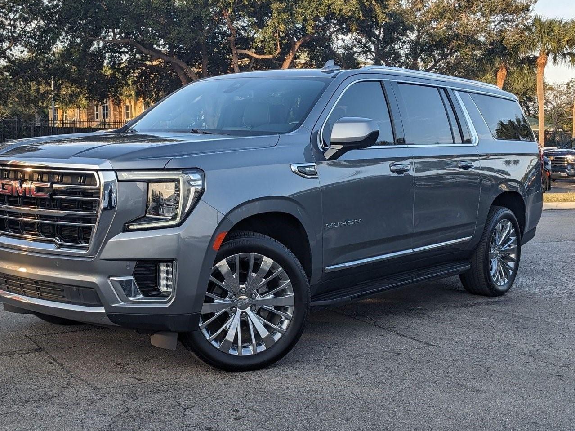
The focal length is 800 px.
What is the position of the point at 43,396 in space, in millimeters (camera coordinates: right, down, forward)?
(-1354, 1003, 4418)

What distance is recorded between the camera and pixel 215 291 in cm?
484

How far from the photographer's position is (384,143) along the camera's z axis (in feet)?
20.2

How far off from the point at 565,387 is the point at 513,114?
3994 millimetres

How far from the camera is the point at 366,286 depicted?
19.7 feet

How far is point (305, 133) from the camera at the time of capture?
550cm

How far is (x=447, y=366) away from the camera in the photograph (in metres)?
5.24

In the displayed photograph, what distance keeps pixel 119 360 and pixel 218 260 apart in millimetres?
1017

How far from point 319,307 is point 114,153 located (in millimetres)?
1807

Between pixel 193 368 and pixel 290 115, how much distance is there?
6.32 ft

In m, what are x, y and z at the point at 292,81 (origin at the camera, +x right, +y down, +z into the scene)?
(0.04, -1.03, 6.13)

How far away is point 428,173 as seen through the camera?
21.3ft

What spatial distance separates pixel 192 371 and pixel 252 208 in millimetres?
1088

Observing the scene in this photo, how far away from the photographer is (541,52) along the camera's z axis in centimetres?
4495

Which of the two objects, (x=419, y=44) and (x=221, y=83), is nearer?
(x=221, y=83)

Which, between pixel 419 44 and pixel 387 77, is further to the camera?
pixel 419 44

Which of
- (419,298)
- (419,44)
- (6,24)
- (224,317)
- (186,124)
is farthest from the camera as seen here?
(419,44)

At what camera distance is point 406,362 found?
5299 millimetres

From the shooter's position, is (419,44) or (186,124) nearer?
(186,124)

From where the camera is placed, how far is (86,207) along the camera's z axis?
4599 mm

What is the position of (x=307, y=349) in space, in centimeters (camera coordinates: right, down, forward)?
(14, 93, 559)

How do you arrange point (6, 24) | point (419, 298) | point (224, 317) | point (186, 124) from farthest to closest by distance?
point (6, 24) → point (419, 298) → point (186, 124) → point (224, 317)

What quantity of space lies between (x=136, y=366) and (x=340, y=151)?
201cm
